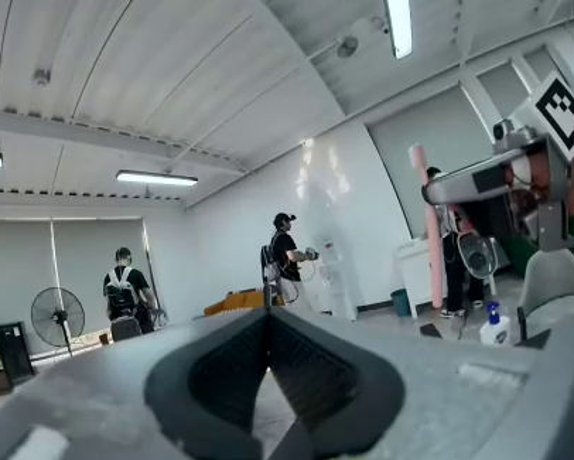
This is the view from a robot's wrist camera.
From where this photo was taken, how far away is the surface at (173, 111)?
The camera is 6 ft from the surface at (173, 111).
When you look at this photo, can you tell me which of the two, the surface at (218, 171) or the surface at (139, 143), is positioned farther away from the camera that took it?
The farther one is the surface at (218, 171).
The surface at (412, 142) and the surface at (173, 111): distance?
10 ft or so.
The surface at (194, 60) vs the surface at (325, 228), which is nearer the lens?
The surface at (194, 60).
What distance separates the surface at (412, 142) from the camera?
I'd estimate 8 ft.
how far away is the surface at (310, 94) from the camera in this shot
It's roughly 7 ft from the lens.
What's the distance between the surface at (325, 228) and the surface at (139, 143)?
The distance is about 9 ft.
